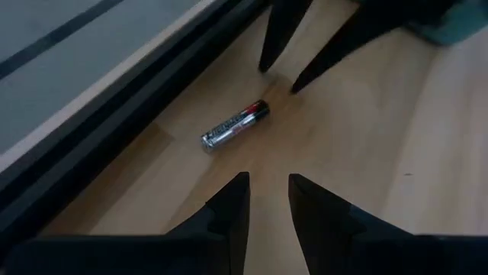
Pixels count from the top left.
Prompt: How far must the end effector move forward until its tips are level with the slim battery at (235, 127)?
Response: 3.1 centimetres

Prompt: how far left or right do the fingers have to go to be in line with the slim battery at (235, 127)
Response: 1.6 centimetres to the left

